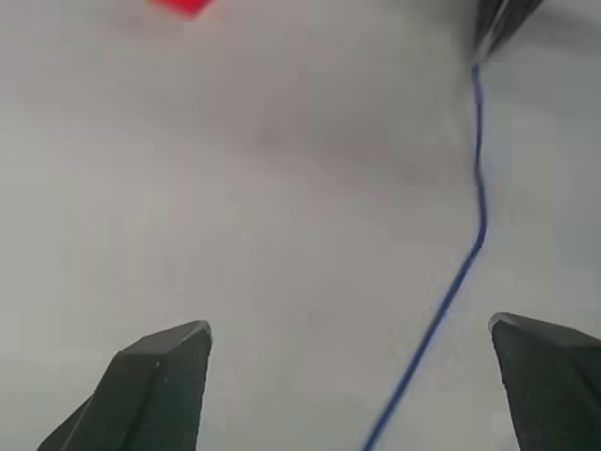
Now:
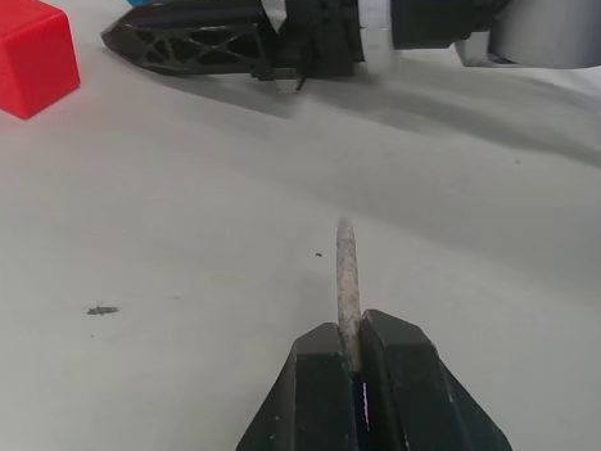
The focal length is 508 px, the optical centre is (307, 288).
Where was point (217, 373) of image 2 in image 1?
[353, 141]
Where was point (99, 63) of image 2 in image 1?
out of view
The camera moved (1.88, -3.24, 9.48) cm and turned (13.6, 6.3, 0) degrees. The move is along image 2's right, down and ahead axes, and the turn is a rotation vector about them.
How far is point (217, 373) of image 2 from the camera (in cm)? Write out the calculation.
In image 1: (353, 141)
Lens distortion: small
Corrected for the turn = (353, 141) rotated by (-13.6, -6.3, 0) degrees = (296, 266)
Parallax in y = 266 - 373 = -107 px
Pixels from centre = 266 - 288 = -22 px
Depth = (focal length * move down - pixels from centre * move ahead) / parallax = (508 * (-3.24) - (-22) * 9.48) / (-107) = (-1645.92 - (-208.56)) / (-107) = -1437.36 / (-107) = 13.4 cm
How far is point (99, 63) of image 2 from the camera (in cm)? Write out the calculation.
In image 1: out of view, so can't triangulate
Depth: about 20.9 cm
